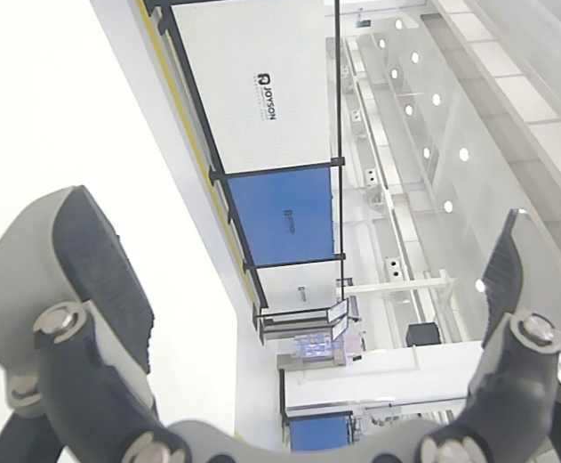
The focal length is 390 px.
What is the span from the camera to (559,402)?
3.18 inches

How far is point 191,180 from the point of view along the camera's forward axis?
2.466 m

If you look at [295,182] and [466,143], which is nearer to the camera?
[295,182]

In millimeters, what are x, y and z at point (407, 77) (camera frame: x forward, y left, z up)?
(5322, -1852, 2259)

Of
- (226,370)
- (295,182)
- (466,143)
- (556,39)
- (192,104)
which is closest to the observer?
(226,370)

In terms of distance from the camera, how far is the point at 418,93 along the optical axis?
5.174m

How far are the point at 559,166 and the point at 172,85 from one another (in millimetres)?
3300

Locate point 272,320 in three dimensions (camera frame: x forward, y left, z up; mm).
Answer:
(3759, 56, -744)

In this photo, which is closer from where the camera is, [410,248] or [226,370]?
[226,370]

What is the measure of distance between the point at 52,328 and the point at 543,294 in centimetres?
10.2

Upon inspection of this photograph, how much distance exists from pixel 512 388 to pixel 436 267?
4.972 metres

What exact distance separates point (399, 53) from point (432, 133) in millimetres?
1374

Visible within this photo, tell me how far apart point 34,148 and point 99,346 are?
0.260 m

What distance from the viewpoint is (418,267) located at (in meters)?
4.699

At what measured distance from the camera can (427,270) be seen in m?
4.691

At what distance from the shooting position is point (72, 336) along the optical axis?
0.077 meters

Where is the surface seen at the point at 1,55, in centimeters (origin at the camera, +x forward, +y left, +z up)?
(24.2, 17.7, 11.4)

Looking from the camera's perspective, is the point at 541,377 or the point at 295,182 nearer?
the point at 541,377

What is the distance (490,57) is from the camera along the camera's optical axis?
4002 mm

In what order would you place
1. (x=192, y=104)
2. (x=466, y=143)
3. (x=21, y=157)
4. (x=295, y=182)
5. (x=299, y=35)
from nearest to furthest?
(x=21, y=157)
(x=299, y=35)
(x=192, y=104)
(x=295, y=182)
(x=466, y=143)

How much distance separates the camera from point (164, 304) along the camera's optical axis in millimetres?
571

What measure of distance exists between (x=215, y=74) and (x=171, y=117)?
357 millimetres

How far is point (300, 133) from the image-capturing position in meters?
2.245
